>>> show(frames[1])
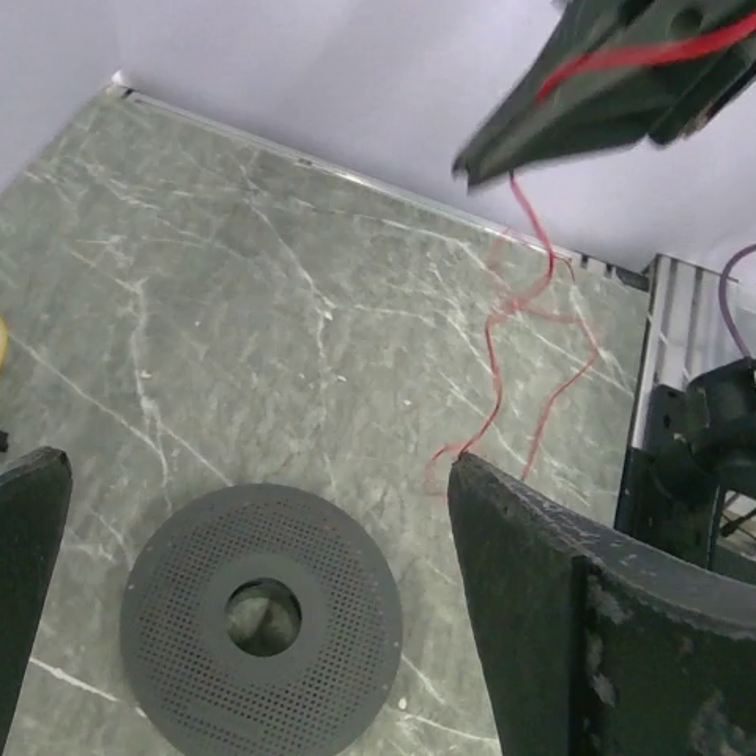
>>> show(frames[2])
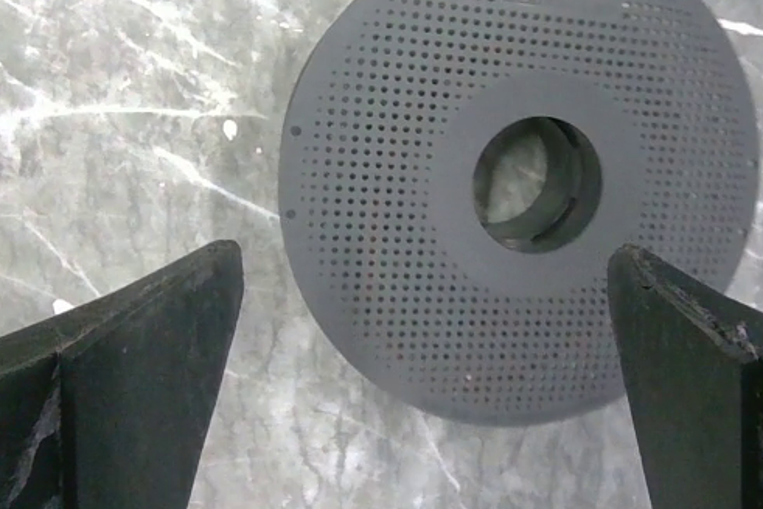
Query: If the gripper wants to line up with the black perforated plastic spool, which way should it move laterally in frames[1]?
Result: left
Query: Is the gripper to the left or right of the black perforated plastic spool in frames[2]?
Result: left
